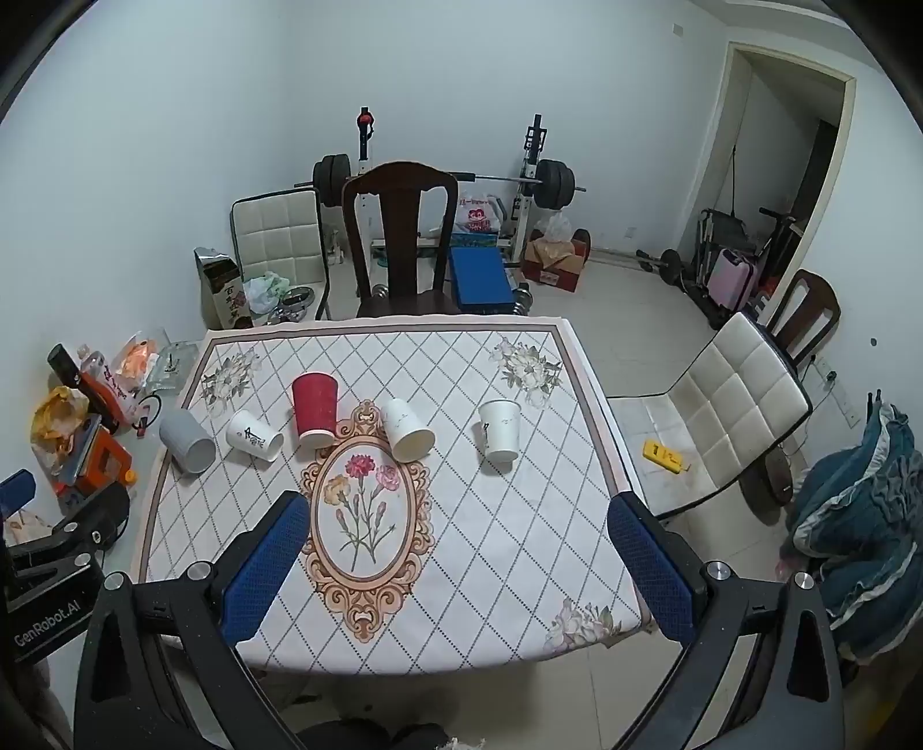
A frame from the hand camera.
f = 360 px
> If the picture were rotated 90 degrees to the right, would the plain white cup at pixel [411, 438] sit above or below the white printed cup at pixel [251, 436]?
below
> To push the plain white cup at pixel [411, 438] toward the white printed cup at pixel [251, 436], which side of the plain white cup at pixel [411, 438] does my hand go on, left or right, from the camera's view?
right
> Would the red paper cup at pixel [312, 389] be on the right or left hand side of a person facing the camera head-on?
right
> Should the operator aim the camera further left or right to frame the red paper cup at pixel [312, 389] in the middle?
left
